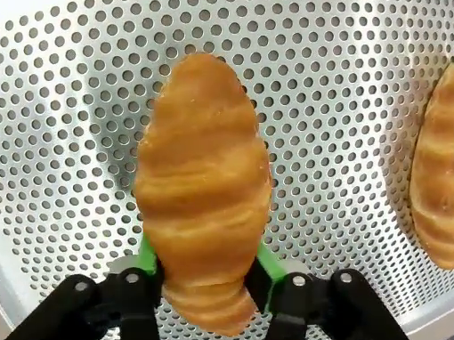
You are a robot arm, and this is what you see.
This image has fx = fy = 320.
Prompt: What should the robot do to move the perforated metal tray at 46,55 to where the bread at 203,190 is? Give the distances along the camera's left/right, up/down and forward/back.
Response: right by 7.0 centimeters / down by 5.5 centimeters / back by 2.2 centimeters

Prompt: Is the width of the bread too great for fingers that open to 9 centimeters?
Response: no

